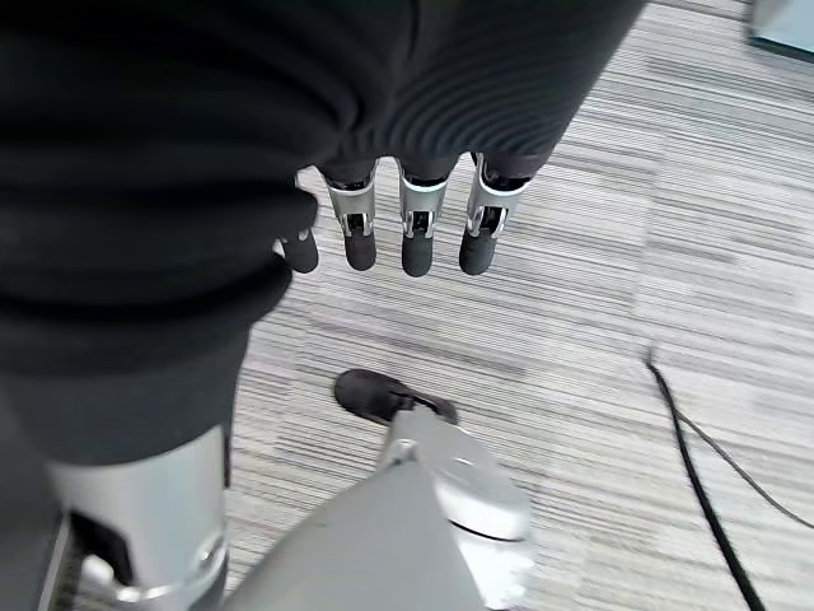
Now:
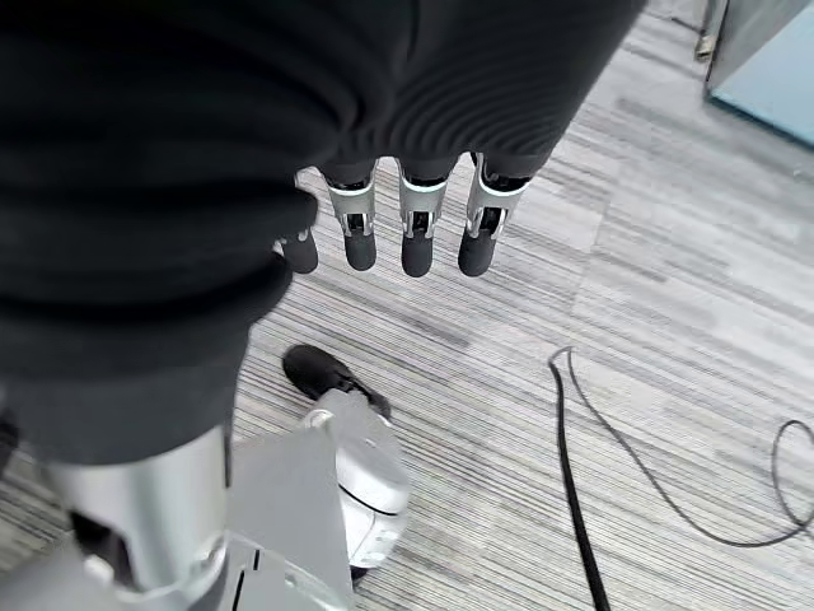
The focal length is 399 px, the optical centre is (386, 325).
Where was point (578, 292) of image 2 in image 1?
[637, 291]
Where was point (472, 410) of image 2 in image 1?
[542, 442]
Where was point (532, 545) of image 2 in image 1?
[631, 574]
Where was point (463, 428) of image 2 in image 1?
[534, 463]
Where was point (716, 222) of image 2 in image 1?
[781, 181]
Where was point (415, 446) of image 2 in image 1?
hidden
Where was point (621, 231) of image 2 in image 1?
[675, 212]
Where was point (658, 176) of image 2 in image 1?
[707, 141]
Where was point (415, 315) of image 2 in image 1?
[462, 350]
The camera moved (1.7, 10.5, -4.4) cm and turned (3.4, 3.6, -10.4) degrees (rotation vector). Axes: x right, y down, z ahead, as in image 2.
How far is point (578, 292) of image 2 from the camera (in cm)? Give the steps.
Same point in image 1: (637, 291)
Lens distortion: small
Corrected for the turn = (637, 291) rotated by (-3.4, -3.6, 10.4) degrees = (603, 357)
Shift in y = 357 - 292 = 65 px
Pixels from centre = 357 - 325 = 32 px
Depth = (focal length * move down - pixels from centre * move ahead) / shift = (399 * 10.5 - 32 * (-4.4)) / 65 = (4189.5 - (-140.8)) / 65 = 4330.3 / 65 = 66.6 cm
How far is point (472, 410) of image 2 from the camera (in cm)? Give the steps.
Same point in image 1: (542, 442)
Lens distortion: small
Corrected for the turn = (542, 442) rotated by (-3.4, -3.6, 10.4) degrees = (491, 490)
Shift in y = 490 - 410 = 80 px
Pixels from centre = 490 - 325 = 165 px
Depth = (focal length * move down - pixels from centre * move ahead) / shift = (399 * 10.5 - 165 * (-4.4)) / 80 = (4189.5 - (-726)) / 80 = 4915.5 / 80 = 61.4 cm
